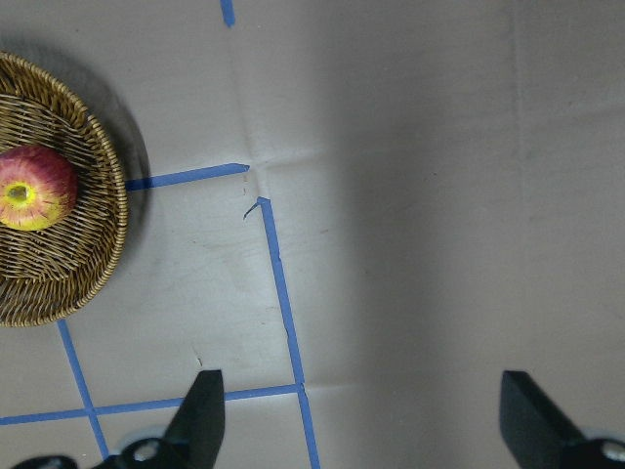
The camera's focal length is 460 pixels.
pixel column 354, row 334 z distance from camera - 45.7 cm
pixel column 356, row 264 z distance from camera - 43.7 cm
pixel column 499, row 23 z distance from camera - 37.5 cm
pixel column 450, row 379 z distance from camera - 46.8 cm
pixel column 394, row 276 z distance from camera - 43.9 cm
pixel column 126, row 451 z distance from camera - 9.9 cm
